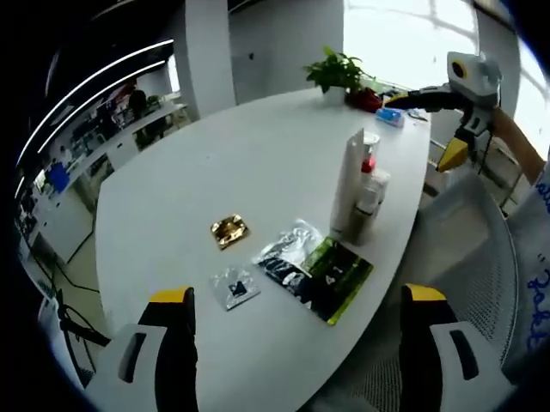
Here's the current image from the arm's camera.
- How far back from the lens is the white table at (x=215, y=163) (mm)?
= 497
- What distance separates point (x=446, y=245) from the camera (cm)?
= 25.3
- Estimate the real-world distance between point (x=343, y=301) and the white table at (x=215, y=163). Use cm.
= 48.7
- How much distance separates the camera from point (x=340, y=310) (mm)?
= 216
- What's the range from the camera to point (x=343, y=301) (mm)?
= 224
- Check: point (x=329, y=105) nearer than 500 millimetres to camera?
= no
